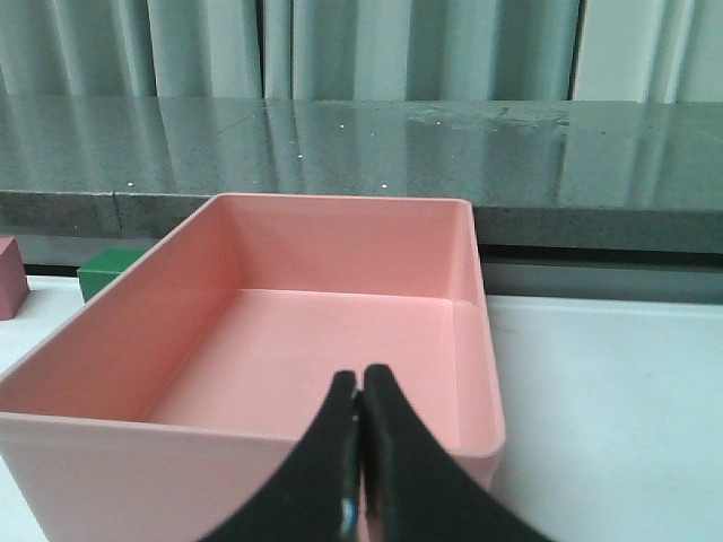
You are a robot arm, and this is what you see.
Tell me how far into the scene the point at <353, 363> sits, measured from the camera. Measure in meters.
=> 0.445
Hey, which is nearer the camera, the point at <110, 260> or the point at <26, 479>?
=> point at <26, 479>
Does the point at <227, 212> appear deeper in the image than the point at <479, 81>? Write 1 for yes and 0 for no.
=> 0
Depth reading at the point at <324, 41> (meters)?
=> 1.111
